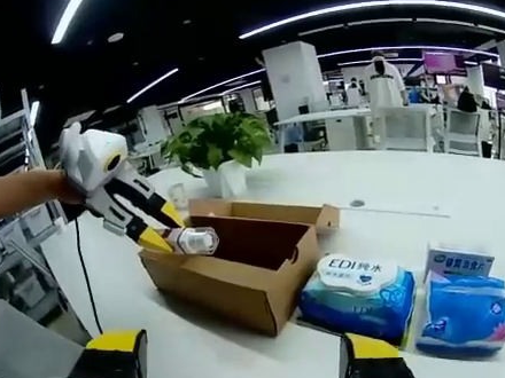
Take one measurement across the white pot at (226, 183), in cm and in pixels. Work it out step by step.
Physical span: about 14.0 cm
Edges: (206, 179), (245, 179)
Apparent span = 245 - 206 = 39 px
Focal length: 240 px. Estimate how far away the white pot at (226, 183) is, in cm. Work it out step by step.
Depth = focal length * physical span / apparent span = 240 * 14.0 / 39 = 86.2 cm
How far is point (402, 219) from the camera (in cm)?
45.8
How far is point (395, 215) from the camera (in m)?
0.478
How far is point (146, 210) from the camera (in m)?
0.313
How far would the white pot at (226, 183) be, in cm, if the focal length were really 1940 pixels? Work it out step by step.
Depth = focal length * physical span / apparent span = 1940 * 14.0 / 39 = 696.4 cm
